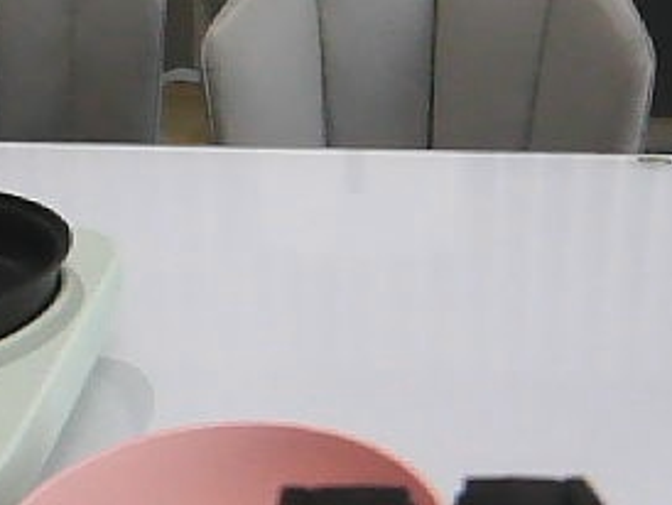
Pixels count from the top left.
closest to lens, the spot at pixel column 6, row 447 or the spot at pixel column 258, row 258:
The spot at pixel column 6, row 447.
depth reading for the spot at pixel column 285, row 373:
57.7 centimetres.
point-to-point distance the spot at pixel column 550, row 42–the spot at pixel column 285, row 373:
79.7 centimetres.
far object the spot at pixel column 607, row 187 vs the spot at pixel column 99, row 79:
The spot at pixel column 99, row 79.
